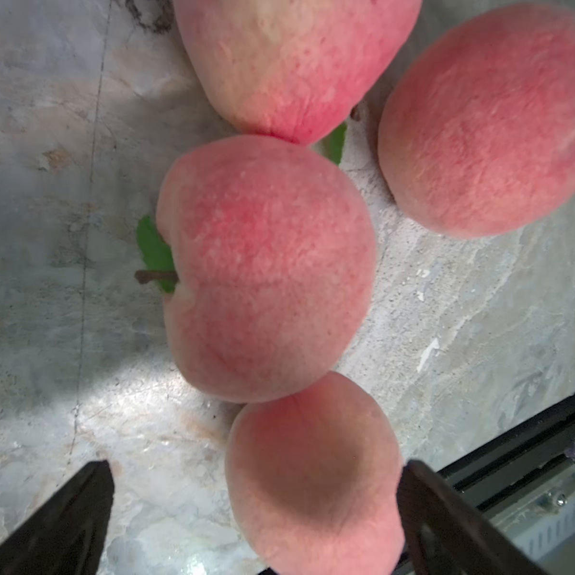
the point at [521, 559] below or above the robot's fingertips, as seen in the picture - below
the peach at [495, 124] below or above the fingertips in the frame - above
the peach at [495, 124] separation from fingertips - 12.9 centimetres
